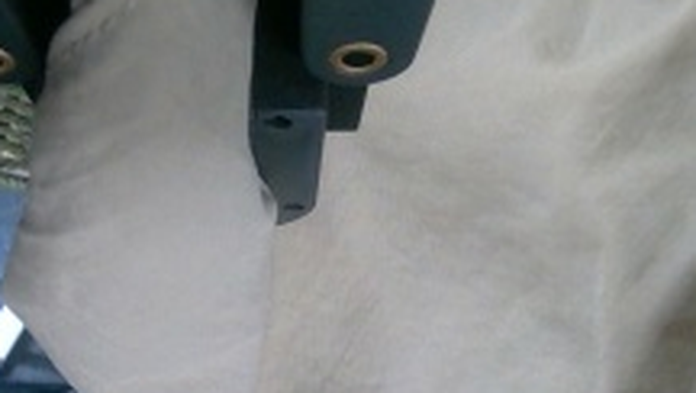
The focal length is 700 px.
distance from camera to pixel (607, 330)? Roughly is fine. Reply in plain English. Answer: The camera is separated from pixel (607, 330) by 17cm.
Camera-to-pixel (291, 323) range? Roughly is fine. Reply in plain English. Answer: From where the picture was taken, pixel (291, 323) is about 14cm away.
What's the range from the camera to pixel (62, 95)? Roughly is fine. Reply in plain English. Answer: Pixel (62, 95) sits 7cm from the camera.
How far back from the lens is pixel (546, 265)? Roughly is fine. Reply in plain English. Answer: In this image, the depth of pixel (546, 265) is roughly 16cm.
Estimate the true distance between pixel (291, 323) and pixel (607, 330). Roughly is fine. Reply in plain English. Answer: As the crow flies, pixel (291, 323) to pixel (607, 330) is 8cm.
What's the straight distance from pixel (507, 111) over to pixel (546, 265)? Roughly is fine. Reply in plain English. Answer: As the crow flies, pixel (507, 111) to pixel (546, 265) is 4cm.
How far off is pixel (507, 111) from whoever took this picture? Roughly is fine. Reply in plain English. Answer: Relative to the camera, pixel (507, 111) sits at a depth of 15cm.
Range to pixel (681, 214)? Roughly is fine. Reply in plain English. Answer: The camera's distance to pixel (681, 214) comes out to 17cm.
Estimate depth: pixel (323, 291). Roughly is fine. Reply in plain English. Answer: The range from the camera to pixel (323, 291) is 14cm.
